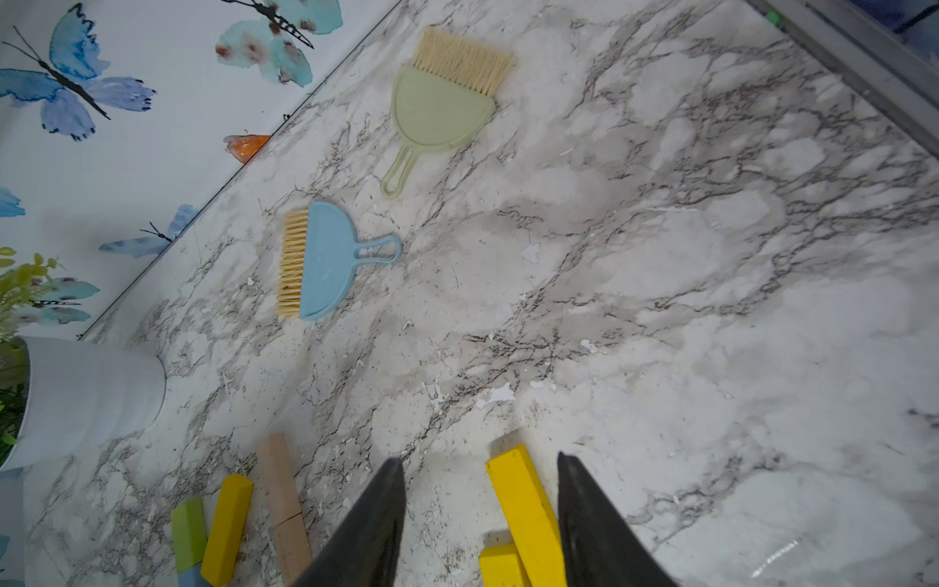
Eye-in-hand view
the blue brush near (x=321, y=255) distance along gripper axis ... 0.26 m
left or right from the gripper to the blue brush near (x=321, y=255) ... Left
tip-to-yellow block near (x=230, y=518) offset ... Left by 0.24 m / down by 0.25 m / forward by 0.13 m
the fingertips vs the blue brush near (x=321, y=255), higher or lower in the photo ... Lower
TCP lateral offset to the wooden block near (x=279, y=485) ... Left by 0.19 m
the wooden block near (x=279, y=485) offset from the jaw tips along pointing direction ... 0.14 m
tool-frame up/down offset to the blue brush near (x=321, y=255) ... Down by 0.04 m
